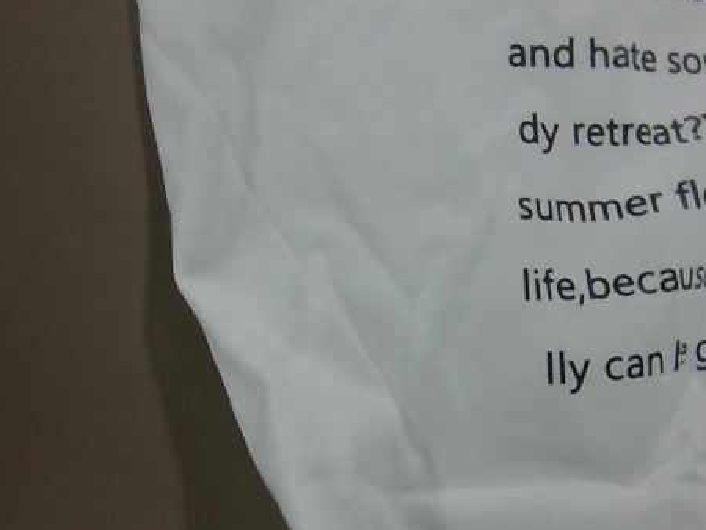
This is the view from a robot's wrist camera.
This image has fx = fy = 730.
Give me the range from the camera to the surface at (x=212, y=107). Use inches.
about 7.8 inches

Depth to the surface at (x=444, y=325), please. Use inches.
about 7.8 inches

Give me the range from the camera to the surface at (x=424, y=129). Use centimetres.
about 20.6 centimetres

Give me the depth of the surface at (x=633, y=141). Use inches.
about 8.7 inches

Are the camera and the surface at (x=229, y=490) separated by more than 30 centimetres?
no

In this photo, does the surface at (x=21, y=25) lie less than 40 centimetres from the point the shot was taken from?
yes

